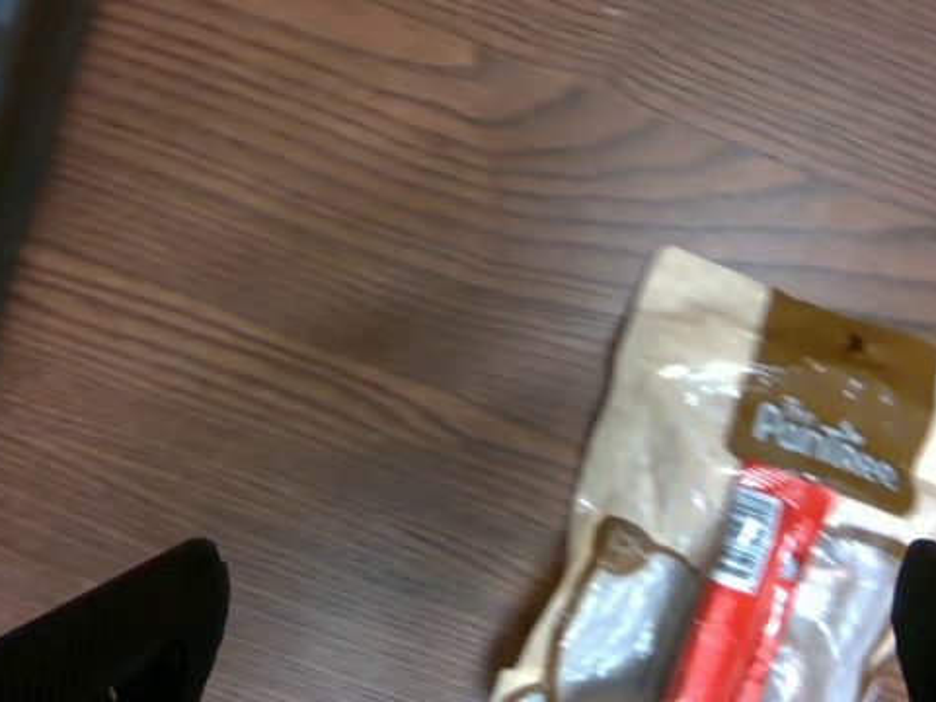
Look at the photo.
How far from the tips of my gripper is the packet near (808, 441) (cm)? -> Looks like 14.8 cm.
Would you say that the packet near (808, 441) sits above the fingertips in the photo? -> Yes.
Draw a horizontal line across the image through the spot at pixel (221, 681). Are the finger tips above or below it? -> The finger tips appear above the spot at pixel (221, 681) in the image.
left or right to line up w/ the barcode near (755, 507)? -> Right, as far as I can tell.
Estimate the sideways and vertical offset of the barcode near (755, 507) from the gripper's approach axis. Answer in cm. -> It's 6.8 cm right and 6.6 cm down.
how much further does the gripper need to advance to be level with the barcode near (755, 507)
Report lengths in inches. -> Estimated 3.7 in.
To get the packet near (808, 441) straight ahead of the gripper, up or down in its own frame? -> Move down.
